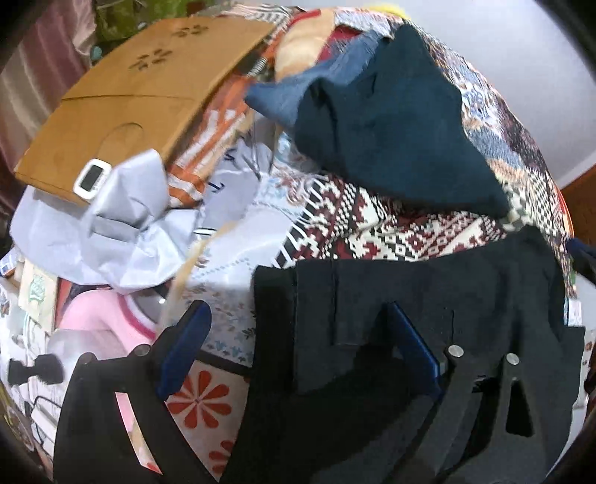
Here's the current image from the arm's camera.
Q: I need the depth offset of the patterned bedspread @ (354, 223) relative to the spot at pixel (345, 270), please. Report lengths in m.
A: About 0.056 meters.
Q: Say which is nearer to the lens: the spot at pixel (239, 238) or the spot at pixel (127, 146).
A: The spot at pixel (239, 238).
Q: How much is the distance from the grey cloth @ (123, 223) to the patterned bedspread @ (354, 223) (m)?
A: About 0.201 meters.
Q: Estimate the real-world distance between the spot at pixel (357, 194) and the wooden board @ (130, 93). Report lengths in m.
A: About 0.330 meters.
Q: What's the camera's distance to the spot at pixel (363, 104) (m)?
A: About 0.190 meters.
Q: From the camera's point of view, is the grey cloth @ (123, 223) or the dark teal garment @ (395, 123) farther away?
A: The dark teal garment.
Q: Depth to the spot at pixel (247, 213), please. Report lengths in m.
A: About 0.170 meters.
